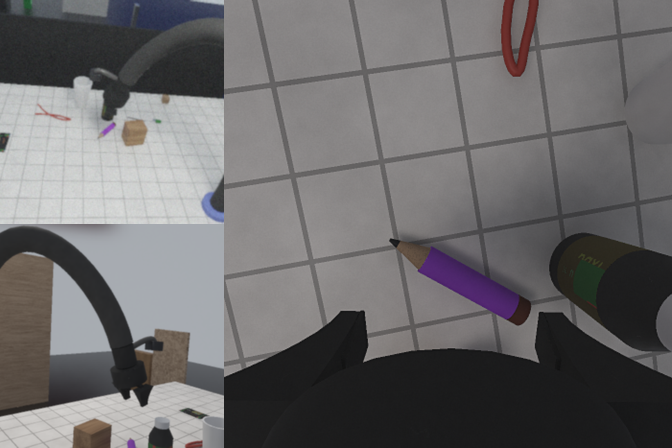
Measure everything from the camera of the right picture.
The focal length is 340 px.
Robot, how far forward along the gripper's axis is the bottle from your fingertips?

~2.7 cm

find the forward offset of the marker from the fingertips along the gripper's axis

~9.0 cm

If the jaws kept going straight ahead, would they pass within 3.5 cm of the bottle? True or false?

false

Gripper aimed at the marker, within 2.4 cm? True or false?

false

